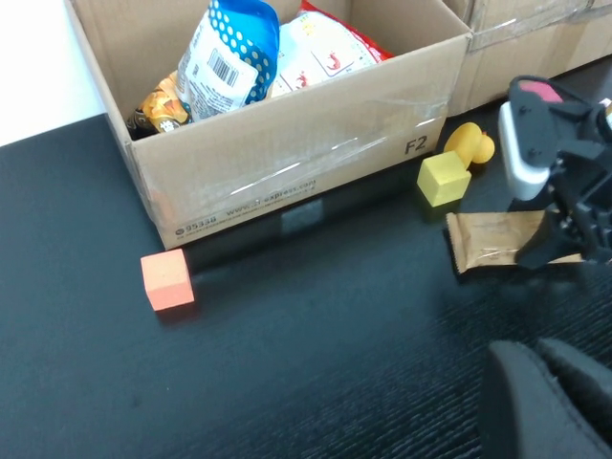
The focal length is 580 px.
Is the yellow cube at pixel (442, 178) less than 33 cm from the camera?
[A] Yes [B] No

[B]

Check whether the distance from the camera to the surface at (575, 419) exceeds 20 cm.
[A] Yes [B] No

[B]

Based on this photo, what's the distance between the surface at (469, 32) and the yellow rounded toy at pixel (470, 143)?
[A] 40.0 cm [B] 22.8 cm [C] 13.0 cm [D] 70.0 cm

[C]

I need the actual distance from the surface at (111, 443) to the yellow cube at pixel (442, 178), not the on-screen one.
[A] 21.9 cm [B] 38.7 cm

[B]

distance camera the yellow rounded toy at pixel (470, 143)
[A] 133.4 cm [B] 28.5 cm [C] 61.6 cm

[C]

